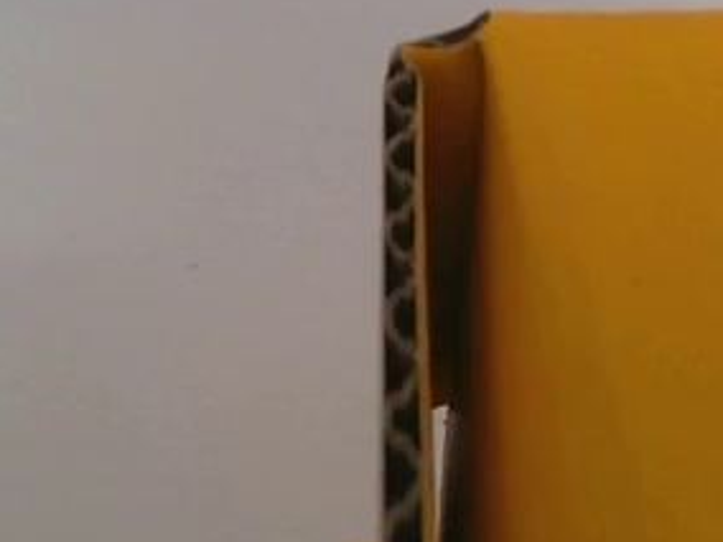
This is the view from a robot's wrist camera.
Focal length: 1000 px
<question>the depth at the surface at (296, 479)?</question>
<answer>About 0.210 m.</answer>
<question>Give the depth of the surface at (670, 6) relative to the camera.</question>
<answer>About 0.333 m.</answer>
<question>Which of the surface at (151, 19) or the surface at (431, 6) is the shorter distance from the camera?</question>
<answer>The surface at (151, 19).</answer>
